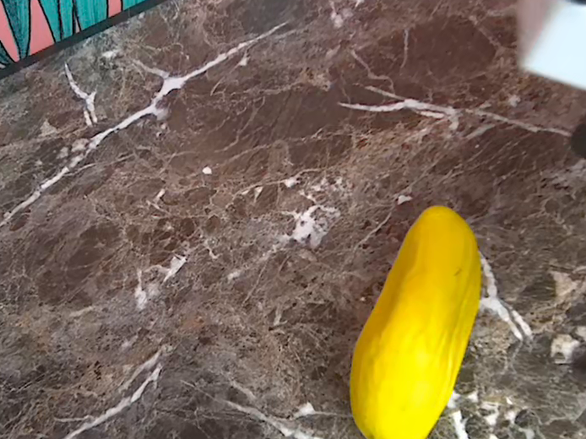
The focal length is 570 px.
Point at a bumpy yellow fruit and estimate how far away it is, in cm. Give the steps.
Position in the image: (418, 329)
Edge pixels: (373, 310), (465, 350)
Size in pixels = √((465 - 373)² + (350 - 310)²) = 100 px
Actual size ≈ 4.8 cm
Depth = focal length × actual size / size in pixels = 570 × 4.8 / 100 = 27.4 cm
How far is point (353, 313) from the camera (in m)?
0.343
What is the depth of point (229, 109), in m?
0.425
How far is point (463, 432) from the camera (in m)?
0.305
